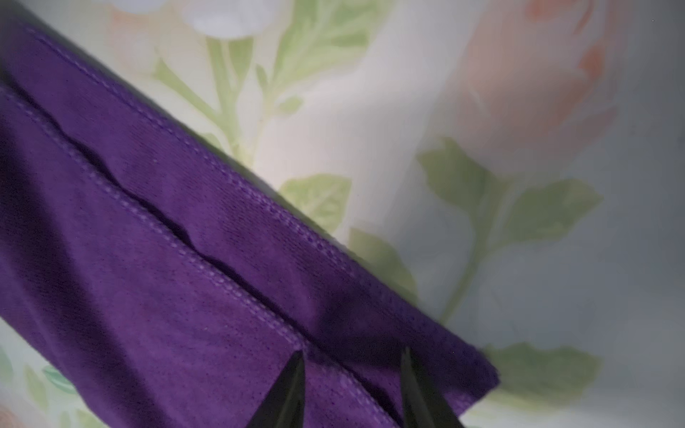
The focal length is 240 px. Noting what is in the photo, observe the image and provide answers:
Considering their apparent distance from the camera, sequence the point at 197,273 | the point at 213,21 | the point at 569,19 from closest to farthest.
1. the point at 569,19
2. the point at 213,21
3. the point at 197,273

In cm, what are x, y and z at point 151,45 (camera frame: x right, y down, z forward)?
(-7.5, -6.3, 9.3)

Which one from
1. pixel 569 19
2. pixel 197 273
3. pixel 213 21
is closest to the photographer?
pixel 569 19

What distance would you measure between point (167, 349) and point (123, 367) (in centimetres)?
3.8

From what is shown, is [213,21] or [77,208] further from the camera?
[77,208]

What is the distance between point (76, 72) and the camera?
0.329 ft

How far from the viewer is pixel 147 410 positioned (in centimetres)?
13.6

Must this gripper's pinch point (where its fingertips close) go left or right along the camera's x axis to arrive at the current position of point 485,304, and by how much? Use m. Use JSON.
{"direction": "right", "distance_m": 0.049}

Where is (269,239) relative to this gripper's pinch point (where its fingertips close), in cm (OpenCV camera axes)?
(-3.1, -4.3, 0.2)

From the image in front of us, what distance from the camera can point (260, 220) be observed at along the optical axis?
0.096 metres

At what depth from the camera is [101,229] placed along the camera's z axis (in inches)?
4.49

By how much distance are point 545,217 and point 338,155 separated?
7.0 centimetres

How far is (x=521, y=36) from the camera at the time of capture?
67 mm

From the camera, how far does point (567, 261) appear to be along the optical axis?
0.252ft

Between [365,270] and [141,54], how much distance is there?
0.390 feet

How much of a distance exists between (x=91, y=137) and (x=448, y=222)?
154 millimetres

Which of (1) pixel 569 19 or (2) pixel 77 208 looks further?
(2) pixel 77 208

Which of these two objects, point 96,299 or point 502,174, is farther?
point 96,299

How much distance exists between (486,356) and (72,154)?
192 millimetres

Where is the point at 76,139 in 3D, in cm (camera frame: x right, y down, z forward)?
(-12.1, -3.4, 10.8)

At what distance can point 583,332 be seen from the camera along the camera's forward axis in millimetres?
80

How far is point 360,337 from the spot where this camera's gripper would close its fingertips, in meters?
0.009

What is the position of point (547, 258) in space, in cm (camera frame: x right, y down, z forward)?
(6.6, 1.1, 7.8)

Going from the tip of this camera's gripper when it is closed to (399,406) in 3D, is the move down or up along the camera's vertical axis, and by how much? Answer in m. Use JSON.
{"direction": "down", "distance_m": 0.020}

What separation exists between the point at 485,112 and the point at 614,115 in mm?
33

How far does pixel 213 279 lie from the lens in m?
0.105

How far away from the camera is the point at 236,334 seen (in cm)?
10.9
